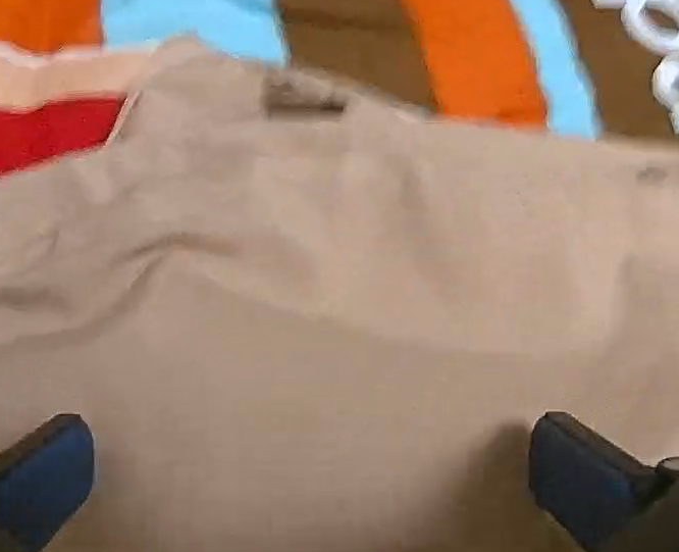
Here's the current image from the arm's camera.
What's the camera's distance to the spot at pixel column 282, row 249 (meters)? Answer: 0.219
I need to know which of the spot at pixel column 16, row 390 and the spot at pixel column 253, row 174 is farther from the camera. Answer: spot at pixel column 253, row 174
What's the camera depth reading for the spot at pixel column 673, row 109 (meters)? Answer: 0.394
